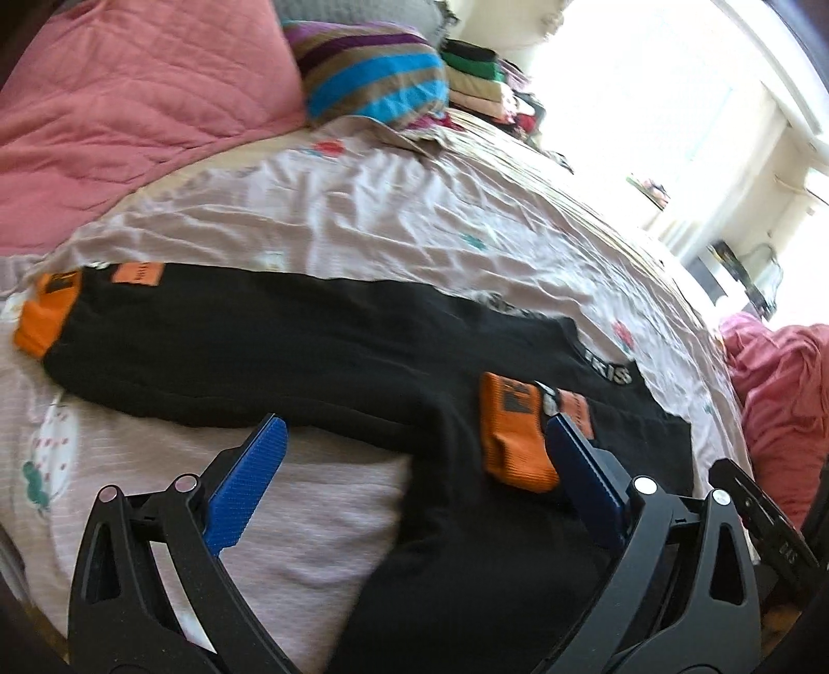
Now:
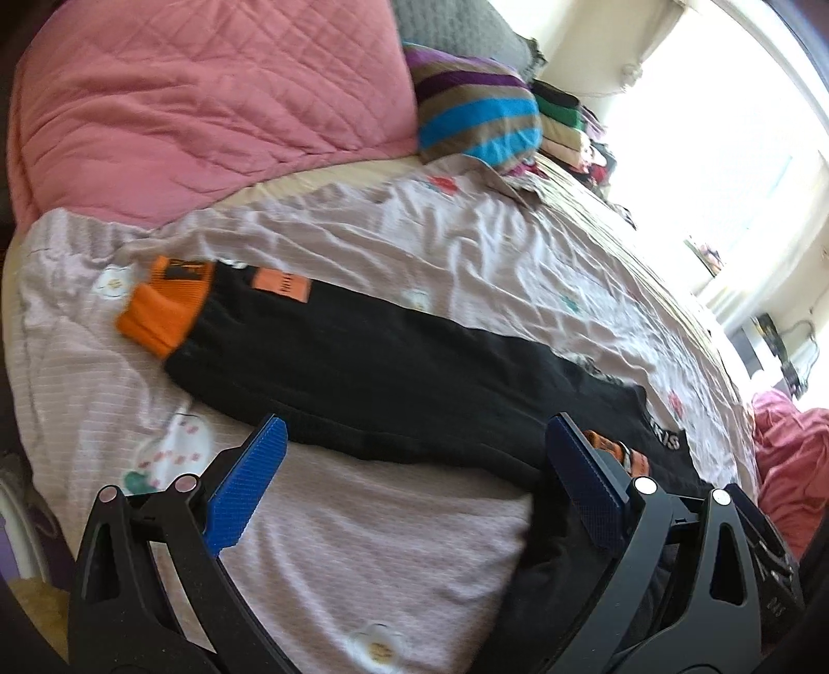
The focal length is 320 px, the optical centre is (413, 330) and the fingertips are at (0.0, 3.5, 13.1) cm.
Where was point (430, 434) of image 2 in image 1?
[269, 397]
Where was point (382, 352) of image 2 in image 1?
[221, 318]
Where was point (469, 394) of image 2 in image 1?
[316, 348]
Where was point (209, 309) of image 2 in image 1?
[77, 309]
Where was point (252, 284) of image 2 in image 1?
[112, 279]
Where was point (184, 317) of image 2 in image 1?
[57, 321]
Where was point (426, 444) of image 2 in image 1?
[264, 407]
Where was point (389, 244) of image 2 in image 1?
[246, 213]
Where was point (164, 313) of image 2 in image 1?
[43, 322]
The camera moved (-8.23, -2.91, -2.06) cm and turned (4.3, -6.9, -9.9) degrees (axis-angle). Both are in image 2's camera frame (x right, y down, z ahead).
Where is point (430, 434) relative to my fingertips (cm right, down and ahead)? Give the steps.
Same point in image 1: (269, 397)
Lens distortion: too large to triangulate
Estimated depth ≈ 18.5 cm
Right of the camera ≈ 1.0 cm
Down from the camera ≈ 6.2 cm
Offset = (right, down, depth) - fingertips = (1.0, 6.2, 18.5) - (0.0, 3.5, 13.1) = (1.0, 2.7, 5.4) cm
Between the fingers? no
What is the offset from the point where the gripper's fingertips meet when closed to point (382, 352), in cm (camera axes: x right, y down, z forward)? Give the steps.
Same point in image 1: (221, 318)
Lens distortion: too large to triangulate
Estimated depth ≈ 22.3 cm
Right of the camera = (x - centre x) * depth / focal length = (382 - 413) * 22.3 / 320 = -2.2 cm
Down from the camera = (y - centre y) * depth / focal length = (352 - 330) * 22.3 / 320 = 1.5 cm
Offset = (right, down, depth) - fingertips = (-2.2, 1.5, 22.3) - (0.0, 3.5, 13.1) = (-2.2, -2.0, 9.2) cm
Between the fingers? no
